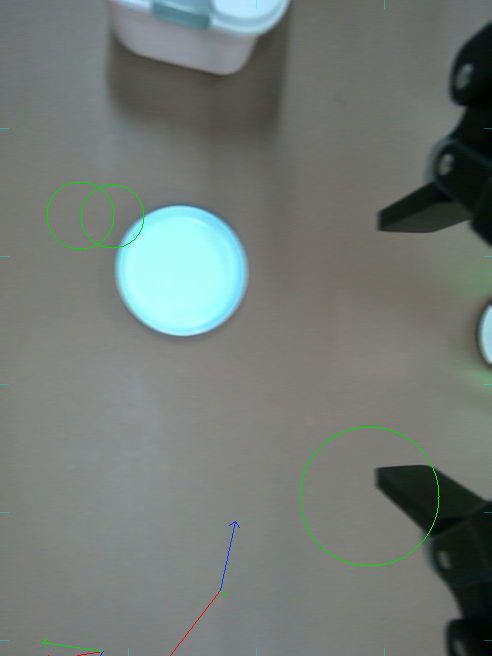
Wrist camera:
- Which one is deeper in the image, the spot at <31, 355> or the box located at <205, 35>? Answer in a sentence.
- When the box located at <205, 35> and the spot at <31, 355> are compared by camera distance, the farther is the spot at <31, 355>.
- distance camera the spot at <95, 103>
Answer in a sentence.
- Looking through the camera, the spot at <95, 103> is about 21.9 inches away.
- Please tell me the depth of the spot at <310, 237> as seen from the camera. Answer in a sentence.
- In camera coordinates, the spot at <310, 237> has a depth of 24.8 inches.
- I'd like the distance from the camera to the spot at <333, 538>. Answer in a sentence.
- The depth of the spot at <333, 538> is 26.0 inches.
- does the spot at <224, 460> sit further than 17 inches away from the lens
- yes
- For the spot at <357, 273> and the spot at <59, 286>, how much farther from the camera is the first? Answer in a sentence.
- From the viewpoint, the spot at <357, 273> is farther than the spot at <59, 286> by approximately 3.7 inches.
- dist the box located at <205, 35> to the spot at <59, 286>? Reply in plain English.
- Straight-line distance, the box located at <205, 35> to the spot at <59, 286>: 14.7 inches.
